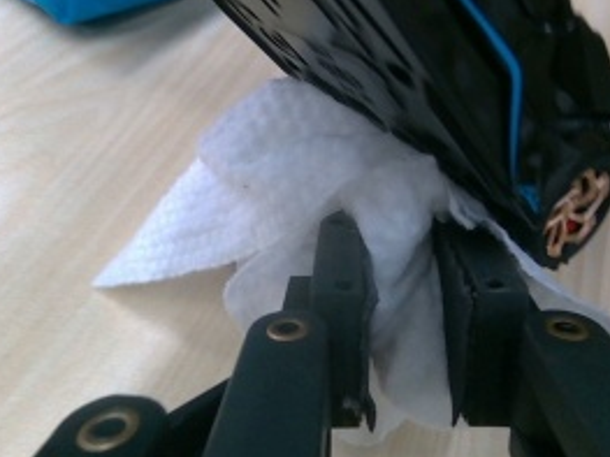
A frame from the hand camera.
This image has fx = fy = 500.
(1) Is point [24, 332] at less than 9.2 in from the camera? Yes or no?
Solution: Yes.
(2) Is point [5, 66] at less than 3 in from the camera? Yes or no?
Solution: No.
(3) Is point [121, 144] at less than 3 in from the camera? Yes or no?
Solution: No.
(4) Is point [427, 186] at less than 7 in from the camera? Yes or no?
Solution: Yes.
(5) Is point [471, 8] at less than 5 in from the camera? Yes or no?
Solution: Yes.
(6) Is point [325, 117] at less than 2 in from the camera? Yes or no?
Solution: No.
